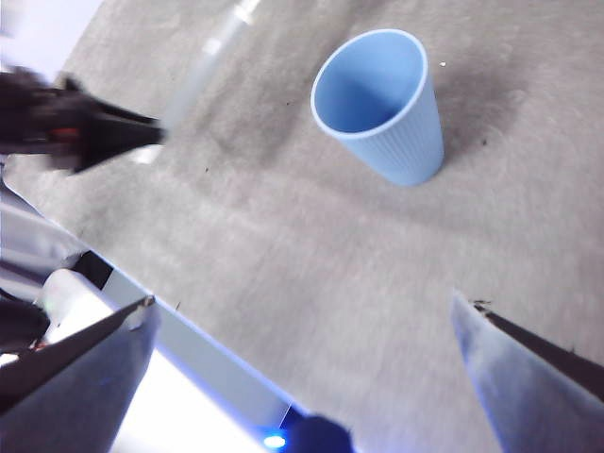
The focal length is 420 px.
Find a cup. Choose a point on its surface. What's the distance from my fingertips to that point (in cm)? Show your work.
Where the fingertips would meet: at (309, 307), depth ~ 13.4 cm
Cup: at (372, 96), depth ~ 34.7 cm
Ahead = object depth - fingertip depth = 34.7 - 13.4 = 21.3 cm
Right of the fingertips ~ 5.1 cm
Down from the fingertips ~ -13.1 cm
Straight-line distance = sqrt(ahead**2 + right**2 + down**2) = sqrt(21.3**2 + 5.1**2 + (-13.1)**2) = 25.5 cm
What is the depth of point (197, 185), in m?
0.488
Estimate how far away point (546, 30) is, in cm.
34.5
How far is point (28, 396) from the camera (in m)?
0.061
